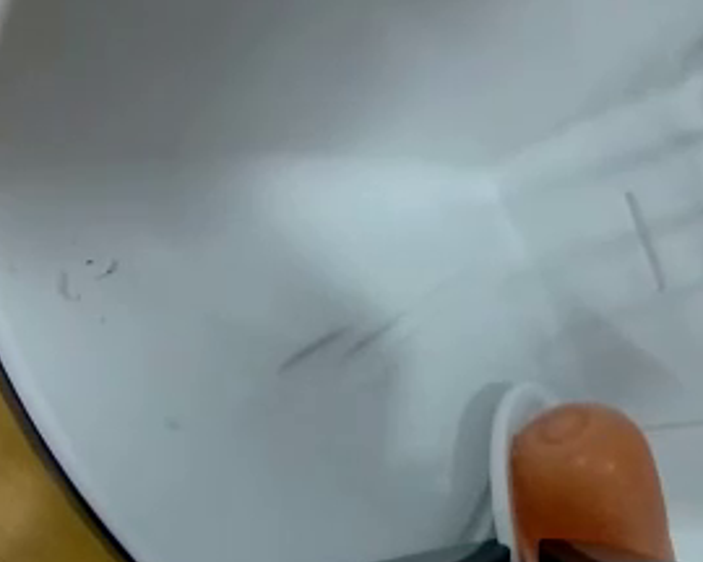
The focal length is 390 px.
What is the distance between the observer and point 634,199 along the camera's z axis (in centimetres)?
16.9

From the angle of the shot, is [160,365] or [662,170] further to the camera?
[662,170]

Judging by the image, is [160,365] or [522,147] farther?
[522,147]

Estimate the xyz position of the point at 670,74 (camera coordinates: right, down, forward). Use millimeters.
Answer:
(133, -105, 134)

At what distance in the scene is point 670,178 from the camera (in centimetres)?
15.6

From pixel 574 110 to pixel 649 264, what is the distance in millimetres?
93

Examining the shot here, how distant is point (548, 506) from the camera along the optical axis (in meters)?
0.093

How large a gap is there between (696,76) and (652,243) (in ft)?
0.301

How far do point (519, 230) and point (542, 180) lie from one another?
0.101 feet

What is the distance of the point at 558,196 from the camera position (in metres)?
0.193

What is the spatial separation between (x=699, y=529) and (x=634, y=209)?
0.823 feet

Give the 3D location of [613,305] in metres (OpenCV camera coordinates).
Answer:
(0.143, 0.010, 0.187)

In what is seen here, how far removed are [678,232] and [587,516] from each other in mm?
161

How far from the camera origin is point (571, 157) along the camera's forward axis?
184 millimetres

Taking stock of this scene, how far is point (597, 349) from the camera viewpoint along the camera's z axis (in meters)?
0.197

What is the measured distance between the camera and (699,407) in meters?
0.165

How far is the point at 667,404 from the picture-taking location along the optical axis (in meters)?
0.177

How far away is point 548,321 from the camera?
210 millimetres

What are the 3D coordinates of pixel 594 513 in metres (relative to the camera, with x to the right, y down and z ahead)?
(0.066, 0.069, 0.086)

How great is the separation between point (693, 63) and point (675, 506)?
289 mm
